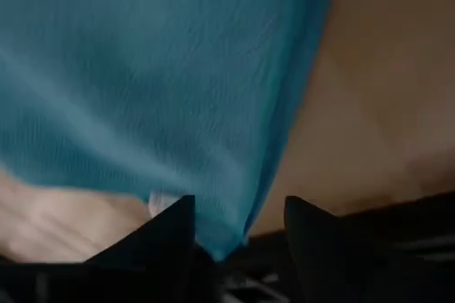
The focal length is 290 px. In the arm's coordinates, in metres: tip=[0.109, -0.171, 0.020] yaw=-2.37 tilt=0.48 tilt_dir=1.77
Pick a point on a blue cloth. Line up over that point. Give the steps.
Blue cloth: at (117, 96)
Where the gripper would land: (259, 162)
Offset right in the picture ≈ -0.065 m
Offset up in the picture ≈ 0.025 m
Picture right, in the arm's axes = (cos(yaw), sin(yaw)) = (cos(-2.37), sin(-2.37)) = (-0.717, -0.697)
Picture up, in the arm's axes = (-sin(yaw), cos(yaw)) = (0.697, -0.717)
Move = offset right × picture right + offset up × picture up = -0.065 × (-0.717, -0.697) + 0.025 × (0.697, -0.717) = (0.064, 0.027) m
New position = tip + move = (0.109, -0.171) + (0.064, 0.027) = (0.173, -0.144) m
Distance to move = √(0.064² + 0.027²) = 0.069 m
Lined up to begin with (within 0.02 m)? 0.069 ≥ 0.02, so no
